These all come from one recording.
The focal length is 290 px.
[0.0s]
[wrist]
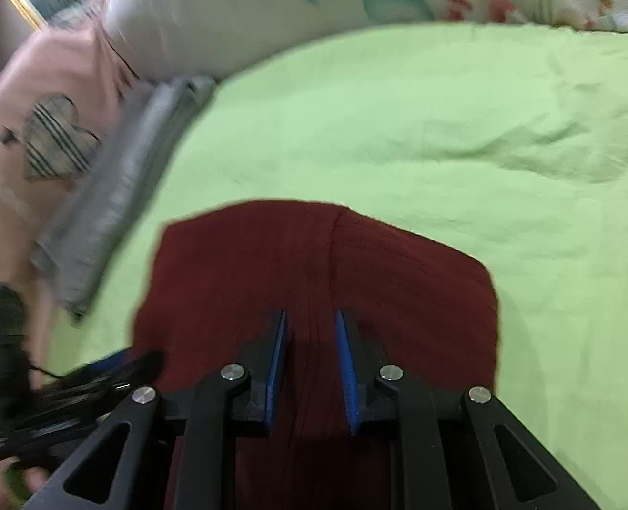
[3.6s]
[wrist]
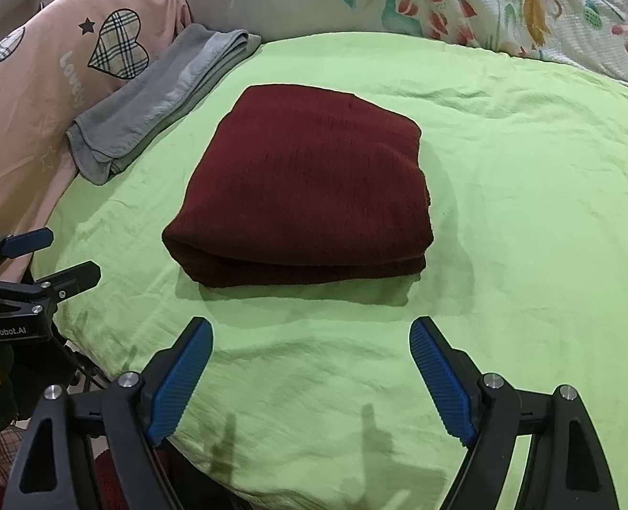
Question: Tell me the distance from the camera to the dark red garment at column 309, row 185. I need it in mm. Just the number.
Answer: 218

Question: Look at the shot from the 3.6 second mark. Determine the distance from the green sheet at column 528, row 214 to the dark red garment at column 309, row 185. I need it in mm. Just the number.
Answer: 208

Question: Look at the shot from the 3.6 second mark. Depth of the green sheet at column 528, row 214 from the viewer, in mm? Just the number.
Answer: 223

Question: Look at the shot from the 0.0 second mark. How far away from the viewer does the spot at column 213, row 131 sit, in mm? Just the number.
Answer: 380

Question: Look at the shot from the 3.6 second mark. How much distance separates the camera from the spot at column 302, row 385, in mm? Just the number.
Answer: 201

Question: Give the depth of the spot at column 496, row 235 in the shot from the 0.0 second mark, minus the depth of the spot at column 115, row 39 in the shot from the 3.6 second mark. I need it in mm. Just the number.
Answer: -285

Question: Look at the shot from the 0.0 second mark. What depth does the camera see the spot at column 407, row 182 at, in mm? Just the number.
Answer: 205

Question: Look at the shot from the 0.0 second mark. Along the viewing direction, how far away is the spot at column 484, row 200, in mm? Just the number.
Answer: 173

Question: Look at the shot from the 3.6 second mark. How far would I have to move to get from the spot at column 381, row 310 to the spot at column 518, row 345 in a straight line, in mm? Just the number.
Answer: 111

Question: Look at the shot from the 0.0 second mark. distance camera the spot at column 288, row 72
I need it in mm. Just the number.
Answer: 340

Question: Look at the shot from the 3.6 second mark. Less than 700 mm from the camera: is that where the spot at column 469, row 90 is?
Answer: Yes.

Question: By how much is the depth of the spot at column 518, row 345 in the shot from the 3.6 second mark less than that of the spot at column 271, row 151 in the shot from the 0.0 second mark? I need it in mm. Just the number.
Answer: 130

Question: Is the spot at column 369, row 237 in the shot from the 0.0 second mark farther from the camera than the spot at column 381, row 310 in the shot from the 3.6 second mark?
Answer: No.

